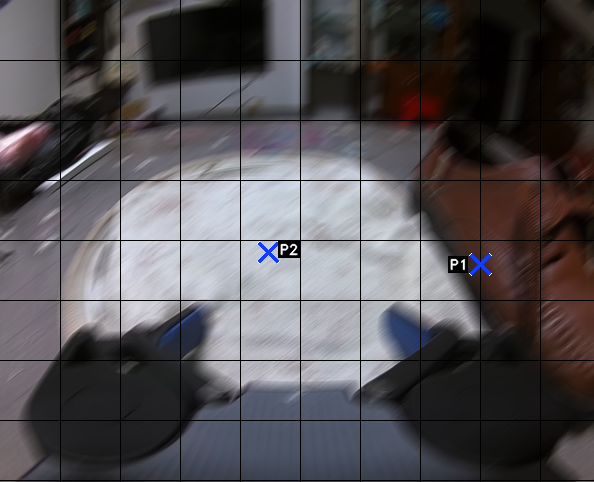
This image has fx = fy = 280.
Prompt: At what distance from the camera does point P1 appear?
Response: 13.5cm.

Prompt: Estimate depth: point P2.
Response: 19.4cm.

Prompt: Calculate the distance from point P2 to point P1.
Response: 14.0cm.

